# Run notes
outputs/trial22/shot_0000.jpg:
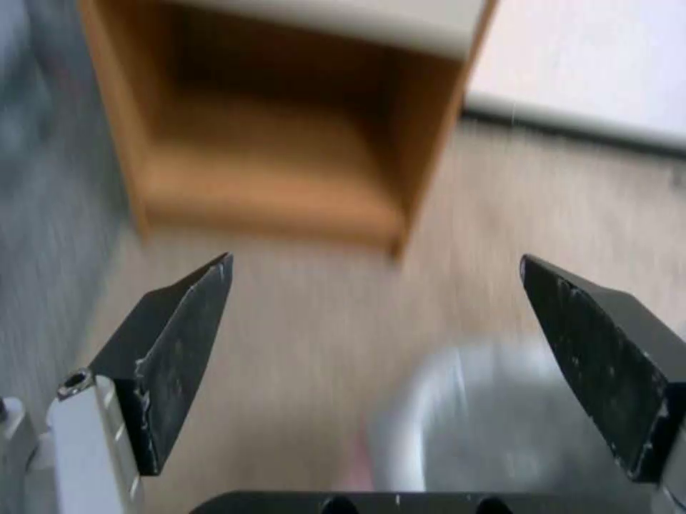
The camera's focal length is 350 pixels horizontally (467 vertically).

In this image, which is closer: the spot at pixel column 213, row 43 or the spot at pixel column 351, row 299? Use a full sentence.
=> Depth-wise, of the spot at pixel column 213, row 43 and the spot at pixel column 351, row 299, the nearer is the spot at pixel column 351, row 299.
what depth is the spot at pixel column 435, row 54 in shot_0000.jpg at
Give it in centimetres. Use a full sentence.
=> The spot at pixel column 435, row 54 in shot_0000.jpg lies at roughly 45.0 centimetres from the camera.
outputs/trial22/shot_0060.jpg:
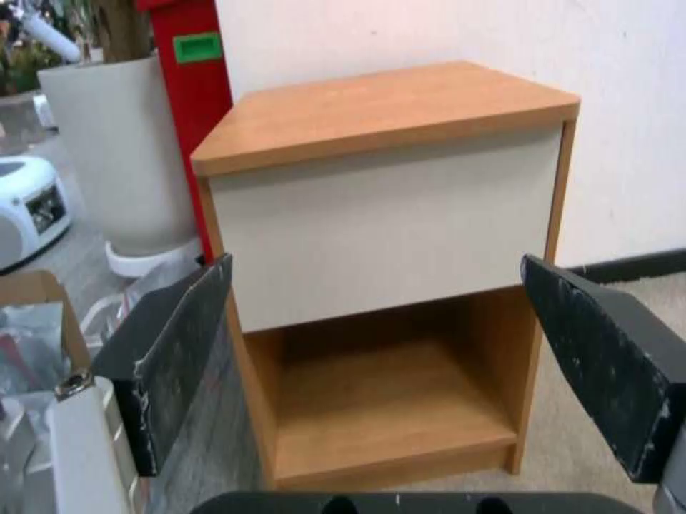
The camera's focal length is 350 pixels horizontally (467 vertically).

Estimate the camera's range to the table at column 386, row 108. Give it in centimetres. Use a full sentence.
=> The z-distance from the camera to the table at column 386, row 108 is 38.6 centimetres.
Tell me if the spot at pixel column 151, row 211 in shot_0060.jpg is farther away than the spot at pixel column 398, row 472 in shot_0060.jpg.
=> Yes
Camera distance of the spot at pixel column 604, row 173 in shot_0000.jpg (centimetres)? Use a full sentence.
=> From the lens, the spot at pixel column 604, row 173 in shot_0000.jpg is about 85.2 centimetres away.
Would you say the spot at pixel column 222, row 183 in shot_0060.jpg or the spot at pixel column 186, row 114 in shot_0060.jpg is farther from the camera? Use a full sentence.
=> Of the pair the spot at pixel column 222, row 183 in shot_0060.jpg and the spot at pixel column 186, row 114 in shot_0060.jpg, the one farther out is the spot at pixel column 186, row 114 in shot_0060.jpg.
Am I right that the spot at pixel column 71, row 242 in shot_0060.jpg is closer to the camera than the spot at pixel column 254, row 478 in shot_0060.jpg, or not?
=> No
